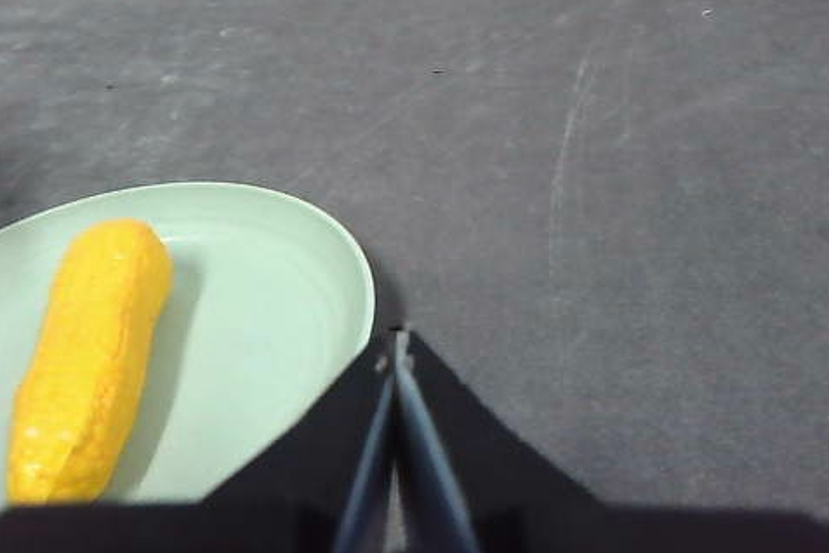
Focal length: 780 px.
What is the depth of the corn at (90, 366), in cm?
26.0
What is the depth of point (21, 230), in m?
0.355
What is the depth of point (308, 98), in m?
0.497
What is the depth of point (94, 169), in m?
0.445
